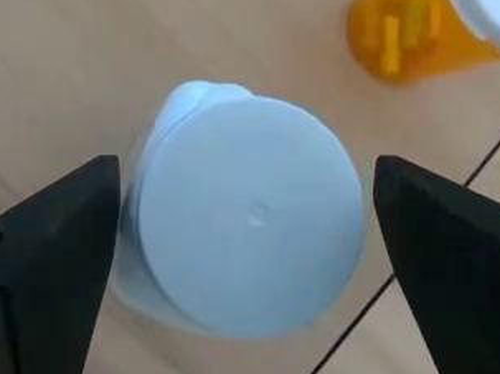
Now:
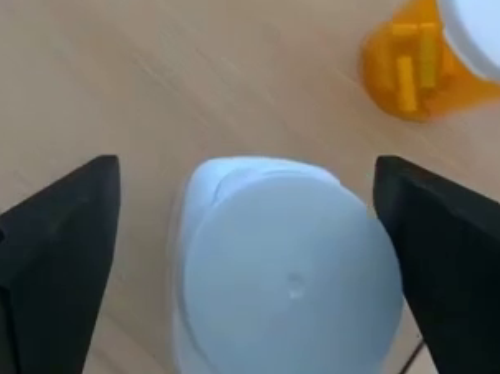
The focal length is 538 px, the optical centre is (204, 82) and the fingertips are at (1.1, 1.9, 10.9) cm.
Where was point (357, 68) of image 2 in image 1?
[342, 27]
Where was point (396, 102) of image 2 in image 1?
[379, 62]
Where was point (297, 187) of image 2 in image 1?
[276, 115]
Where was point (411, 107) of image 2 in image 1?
[393, 68]
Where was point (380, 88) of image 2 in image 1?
[364, 46]
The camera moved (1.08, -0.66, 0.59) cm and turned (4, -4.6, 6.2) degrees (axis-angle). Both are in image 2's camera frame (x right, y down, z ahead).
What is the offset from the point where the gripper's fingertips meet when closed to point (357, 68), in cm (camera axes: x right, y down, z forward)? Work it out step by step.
Same point in image 1: (342, 27)
Lens distortion: small
Without the rotation = (342, 27) rotated by (-4, 4.6, -6.2) degrees = (383, 47)
Parallax in x = 383 - 357 = 26 px
Pixels from centre = 383 - 204 = 179 px
Depth = (focal length × move right - pixels from centre × move ahead) / parallax = (538 × 1.08 - 179 × 0.59) / 26 = (581.04 - 105.61) / 26 = 475.43 / 26 = 18.3 cm
Right of the camera = (x - centre x) × depth / focal length = (357 - 204) × 18.3 / 538 = 5.2 cm
Down from the camera = (y - centre y) × depth / focal length = (68 - 82) × 18.3 / 538 = -0.5 cm
From the fingertips = (right, down, depth) - fingertips = (5.2, -0.5, 18.3) - (1.1, 1.9, 10.9) = (4.1, -2.4, 7.4) cm
If I closed now, would that point be between the fingertips? no
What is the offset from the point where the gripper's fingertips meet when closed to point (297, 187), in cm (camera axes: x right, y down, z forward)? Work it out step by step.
Same point in image 1: (276, 115)
Lens distortion: small
Without the rotation = (276, 115) rotated by (-4, 4.6, -6.2) degrees = (326, 143)
Parallax in y = 143 - 187 = -44 px
Pixels from centre = 143 - 82 = 61 px
Depth = (focal length × move down - pixels from centre × move ahead) / parallax = (538 × (-0.66) - 61 × 0.59) / (-44) = (-355.08 - 35.99) / (-44) = -391.07 / (-44) = 8.9 cm
Right of the camera = (x - centre x) × depth / focal length = (297 - 204) × 8.9 / 538 = 1.5 cm
Down from the camera = (y - centre y) × depth / focal length = (187 - 82) × 8.9 / 538 = 1.7 cm
From the fingertips = (right, down, depth) - fingertips = (1.5, 1.7, 8.9) - (1.1, 1.9, 10.9) = (0.4, -0.2, -2.0) cm
If I closed now, would that point be between the fingertips? yes
